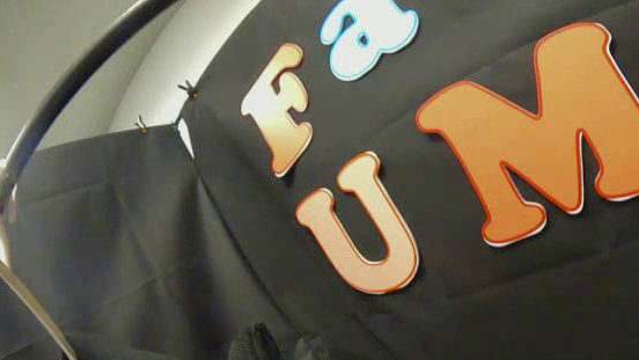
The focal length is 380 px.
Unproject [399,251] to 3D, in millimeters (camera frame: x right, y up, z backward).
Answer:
(172, -174, -768)

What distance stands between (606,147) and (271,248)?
3.168 feet

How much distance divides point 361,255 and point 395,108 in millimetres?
398

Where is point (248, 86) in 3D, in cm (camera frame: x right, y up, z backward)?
(-23.8, 35.0, -115.4)

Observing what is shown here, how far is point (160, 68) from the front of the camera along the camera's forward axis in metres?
1.637

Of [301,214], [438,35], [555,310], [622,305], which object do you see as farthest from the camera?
[301,214]

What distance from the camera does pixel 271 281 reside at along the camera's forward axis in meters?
1.169

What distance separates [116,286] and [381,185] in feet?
2.627

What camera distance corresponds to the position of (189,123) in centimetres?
149.0

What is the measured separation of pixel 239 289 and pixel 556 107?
3.403ft

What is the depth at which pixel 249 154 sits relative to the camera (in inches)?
46.00

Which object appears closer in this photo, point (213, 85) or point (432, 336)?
point (432, 336)

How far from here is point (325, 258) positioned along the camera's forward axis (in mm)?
997

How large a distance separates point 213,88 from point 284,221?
26.20 inches

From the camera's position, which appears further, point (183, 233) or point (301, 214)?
point (183, 233)

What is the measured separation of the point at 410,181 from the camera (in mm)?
727

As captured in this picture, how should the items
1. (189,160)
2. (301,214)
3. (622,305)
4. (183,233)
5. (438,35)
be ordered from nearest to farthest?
(622,305) → (438,35) → (301,214) → (183,233) → (189,160)

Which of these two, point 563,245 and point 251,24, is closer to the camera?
point 563,245

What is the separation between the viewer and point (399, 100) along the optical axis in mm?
732

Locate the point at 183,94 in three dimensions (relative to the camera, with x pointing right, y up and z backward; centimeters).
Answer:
(-60.0, 45.1, -150.9)

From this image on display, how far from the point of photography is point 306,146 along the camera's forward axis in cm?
95.6

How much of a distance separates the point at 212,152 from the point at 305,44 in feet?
1.984

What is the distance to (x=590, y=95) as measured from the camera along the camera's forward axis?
0.453 metres
